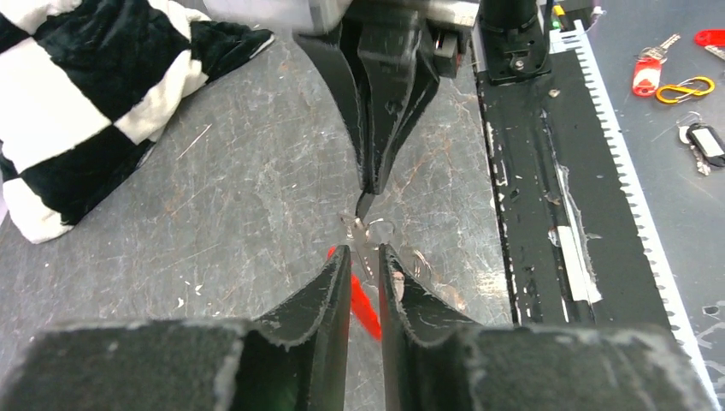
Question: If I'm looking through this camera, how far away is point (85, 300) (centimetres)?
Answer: 44.8 centimetres

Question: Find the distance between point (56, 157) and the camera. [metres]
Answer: 0.440 metres

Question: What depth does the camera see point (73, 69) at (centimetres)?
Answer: 42.3 centimetres

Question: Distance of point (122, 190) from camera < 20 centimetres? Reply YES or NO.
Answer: NO

